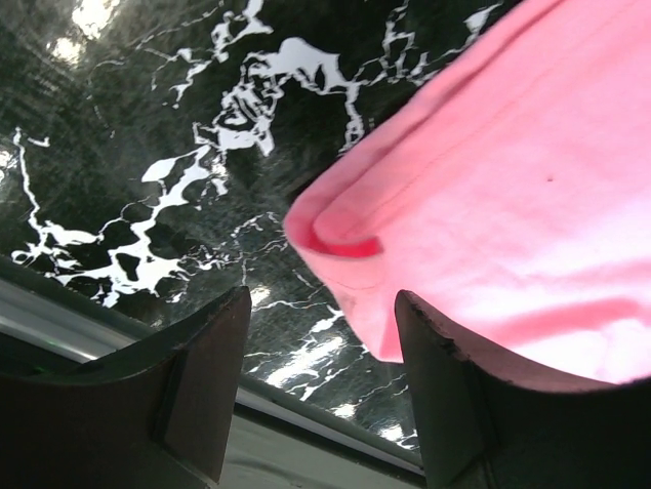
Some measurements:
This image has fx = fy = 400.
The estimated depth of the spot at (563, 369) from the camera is 10 inches.
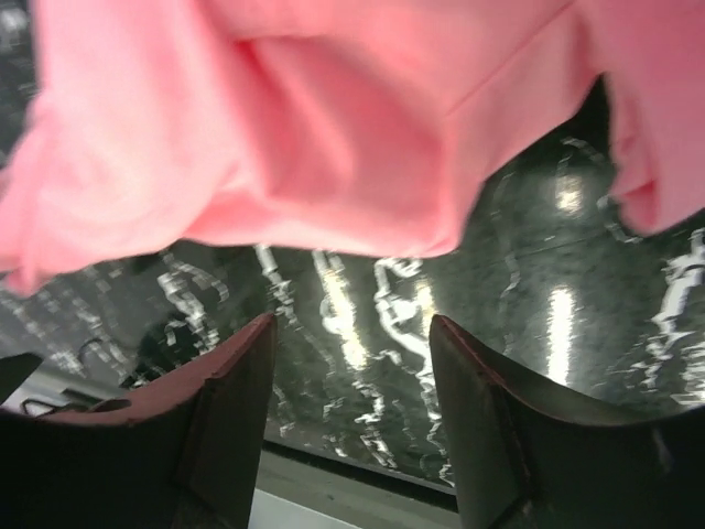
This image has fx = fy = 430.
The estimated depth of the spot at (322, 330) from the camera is 11 inches.
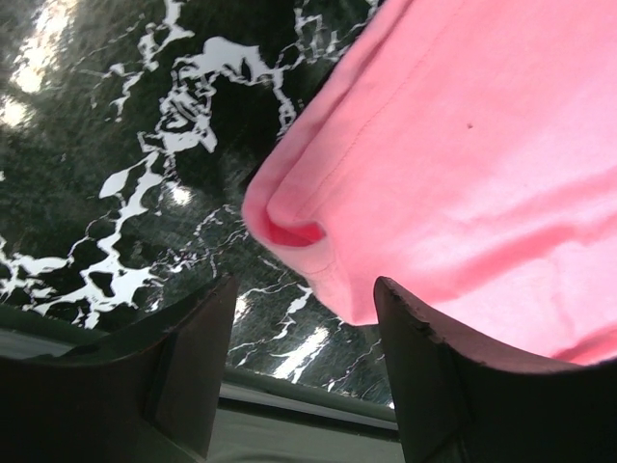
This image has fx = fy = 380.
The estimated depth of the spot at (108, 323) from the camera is 8 inches.
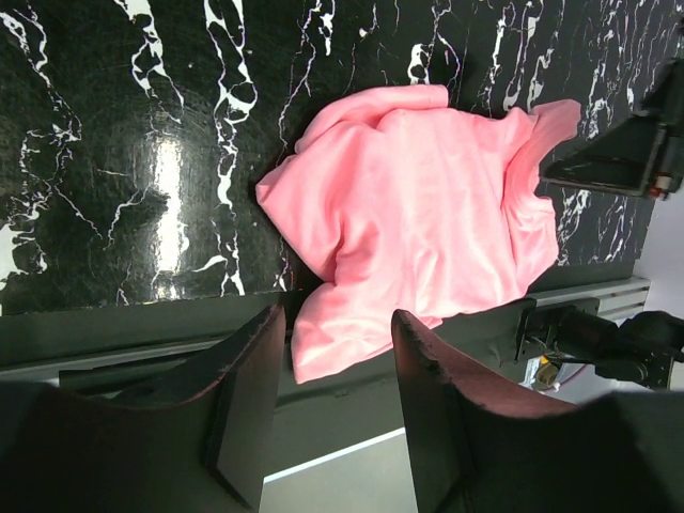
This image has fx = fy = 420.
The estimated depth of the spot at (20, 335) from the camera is 9 inches.
